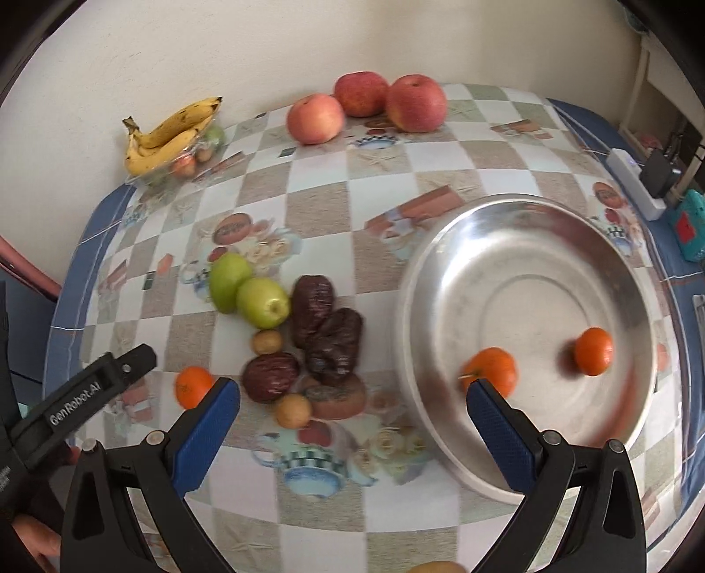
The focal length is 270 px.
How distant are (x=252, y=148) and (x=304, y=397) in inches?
13.82

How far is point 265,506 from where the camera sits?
0.520ft

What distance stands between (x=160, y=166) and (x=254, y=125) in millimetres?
173

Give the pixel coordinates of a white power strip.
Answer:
(635, 183)

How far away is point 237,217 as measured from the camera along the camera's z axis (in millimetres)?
273

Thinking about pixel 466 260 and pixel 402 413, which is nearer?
pixel 402 413

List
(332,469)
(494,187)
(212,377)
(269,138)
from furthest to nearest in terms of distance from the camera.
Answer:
(269,138)
(494,187)
(212,377)
(332,469)

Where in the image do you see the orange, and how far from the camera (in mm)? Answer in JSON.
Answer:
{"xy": [192, 387], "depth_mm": 177}

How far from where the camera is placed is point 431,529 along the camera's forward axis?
13.4 centimetres

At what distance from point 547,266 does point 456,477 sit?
0.603ft

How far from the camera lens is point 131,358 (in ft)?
0.41

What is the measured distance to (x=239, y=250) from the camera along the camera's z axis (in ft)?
0.84

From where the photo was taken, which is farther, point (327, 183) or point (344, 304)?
point (327, 183)

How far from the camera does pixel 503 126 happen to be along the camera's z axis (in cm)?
27.1

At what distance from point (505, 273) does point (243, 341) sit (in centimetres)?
22.7

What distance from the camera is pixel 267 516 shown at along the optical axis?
0.508ft

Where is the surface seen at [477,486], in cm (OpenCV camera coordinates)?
(7.3, 10.6, 11.7)

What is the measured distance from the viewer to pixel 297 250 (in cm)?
24.1

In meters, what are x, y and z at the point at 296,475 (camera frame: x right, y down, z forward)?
(-0.040, 0.126, 0.166)

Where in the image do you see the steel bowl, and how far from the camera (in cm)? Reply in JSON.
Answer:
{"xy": [445, 282], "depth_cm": 19.6}
